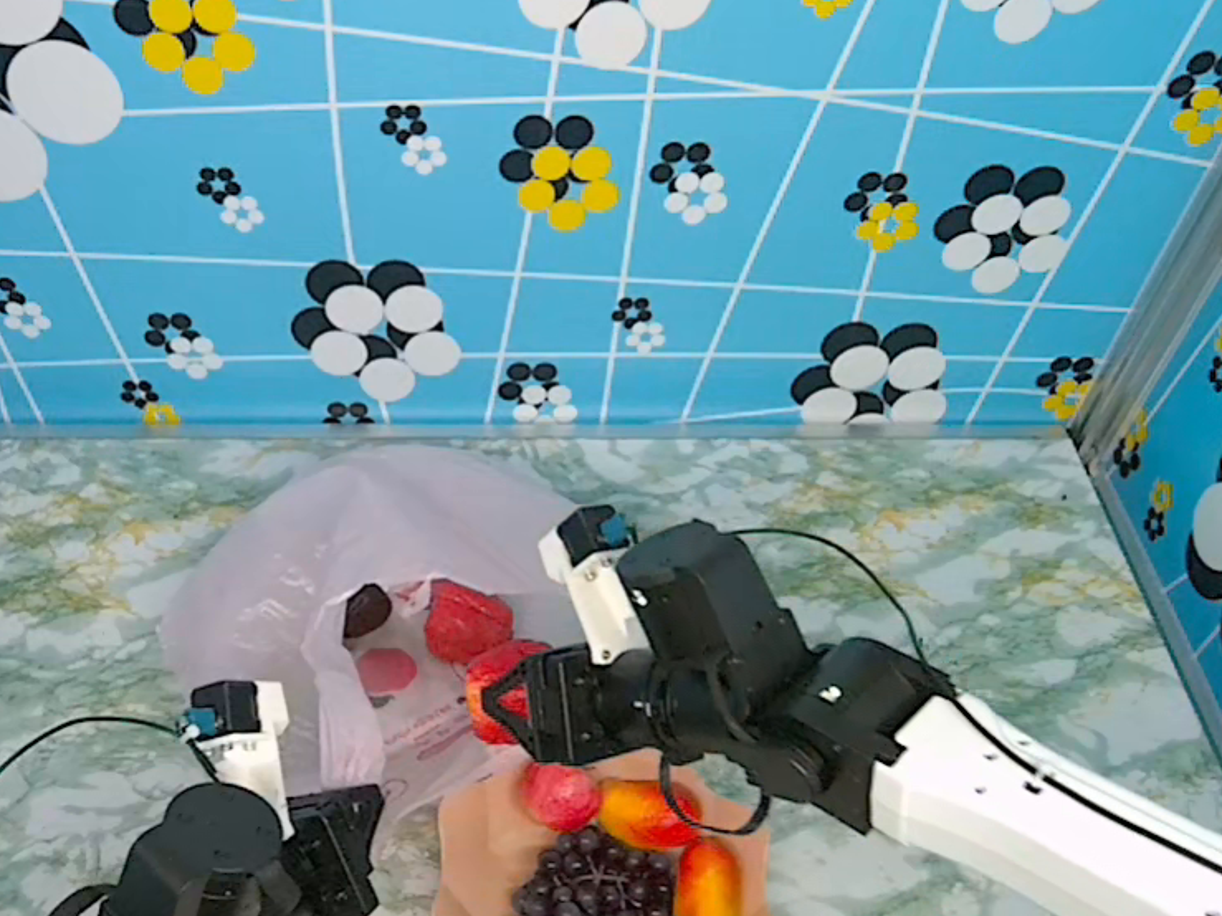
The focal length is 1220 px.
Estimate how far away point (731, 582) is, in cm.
60.3
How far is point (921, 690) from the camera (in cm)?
56.8
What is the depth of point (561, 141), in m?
1.030
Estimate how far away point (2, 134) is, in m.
1.013
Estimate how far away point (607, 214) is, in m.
1.084
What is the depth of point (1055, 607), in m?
1.092
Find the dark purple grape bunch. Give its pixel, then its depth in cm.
(571, 895), 86.4 cm
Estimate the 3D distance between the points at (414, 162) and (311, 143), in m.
0.089
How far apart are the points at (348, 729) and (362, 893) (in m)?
0.130
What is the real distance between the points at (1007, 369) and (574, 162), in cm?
50.1
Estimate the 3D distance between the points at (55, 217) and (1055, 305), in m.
0.925
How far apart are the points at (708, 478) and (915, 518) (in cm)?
19.7
